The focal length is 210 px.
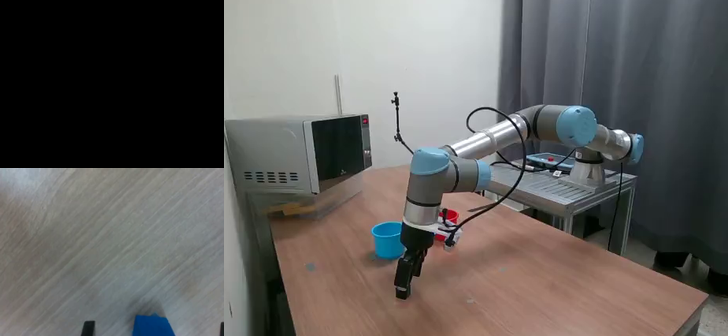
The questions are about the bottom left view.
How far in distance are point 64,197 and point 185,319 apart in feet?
0.434

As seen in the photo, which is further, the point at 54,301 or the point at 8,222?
the point at 54,301

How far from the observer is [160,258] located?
0.513 ft

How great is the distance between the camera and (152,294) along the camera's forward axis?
0.166m

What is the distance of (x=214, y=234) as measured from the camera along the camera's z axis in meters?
0.153

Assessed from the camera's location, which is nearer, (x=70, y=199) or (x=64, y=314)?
(x=70, y=199)

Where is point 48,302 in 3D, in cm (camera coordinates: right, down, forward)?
(-4.8, 3.8, 16.3)

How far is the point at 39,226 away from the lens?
0.472 feet

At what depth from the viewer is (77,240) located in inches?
5.84

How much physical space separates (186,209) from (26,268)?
118mm

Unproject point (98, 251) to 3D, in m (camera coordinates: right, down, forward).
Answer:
(-0.009, -0.001, 0.152)

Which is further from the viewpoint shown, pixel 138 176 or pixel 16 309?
pixel 16 309

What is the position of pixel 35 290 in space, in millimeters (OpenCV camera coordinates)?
(-56, 28, 159)

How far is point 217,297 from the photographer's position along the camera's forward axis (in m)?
0.170

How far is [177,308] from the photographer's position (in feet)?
0.563

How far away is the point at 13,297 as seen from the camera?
0.160 meters

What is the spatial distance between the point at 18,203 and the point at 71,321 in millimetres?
95

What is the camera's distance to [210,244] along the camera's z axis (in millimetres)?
155

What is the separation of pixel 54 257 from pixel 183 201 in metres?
0.096

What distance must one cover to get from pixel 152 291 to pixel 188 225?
5.5 cm
